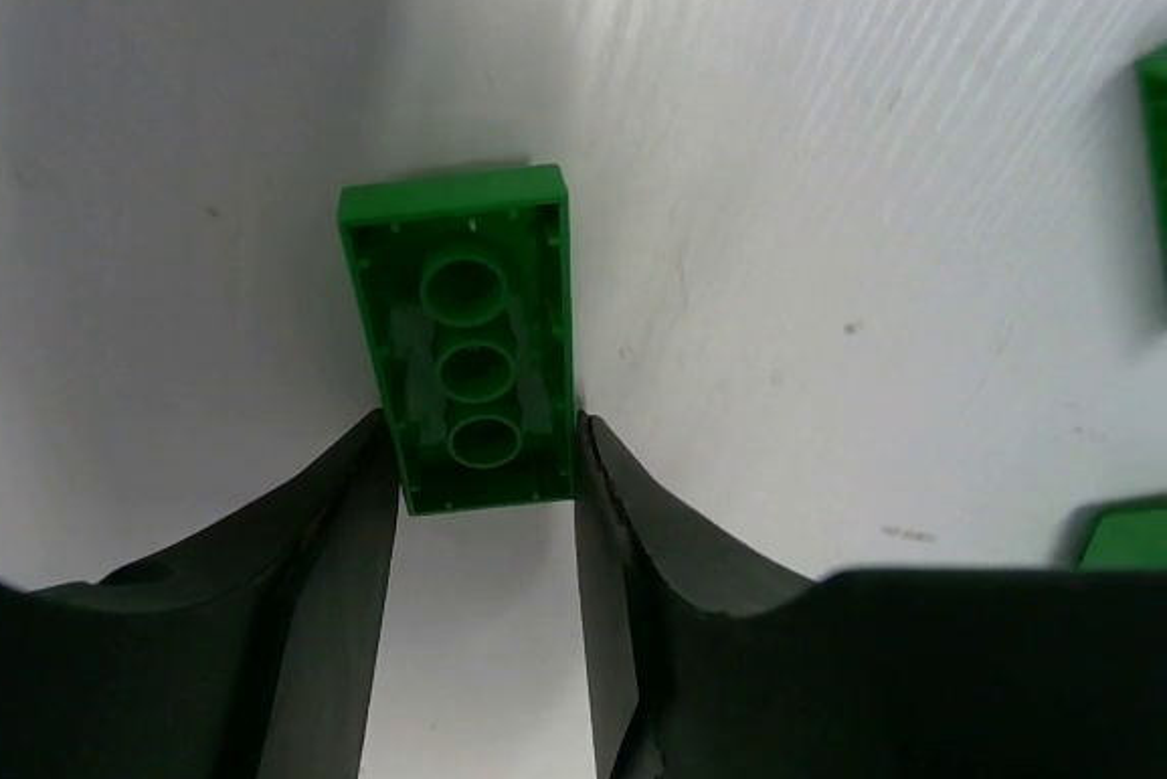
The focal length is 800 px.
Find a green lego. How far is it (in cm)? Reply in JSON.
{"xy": [460, 257], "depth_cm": 10.8}
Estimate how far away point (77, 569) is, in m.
0.16
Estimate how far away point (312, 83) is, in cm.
11.3
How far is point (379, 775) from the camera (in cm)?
21.8
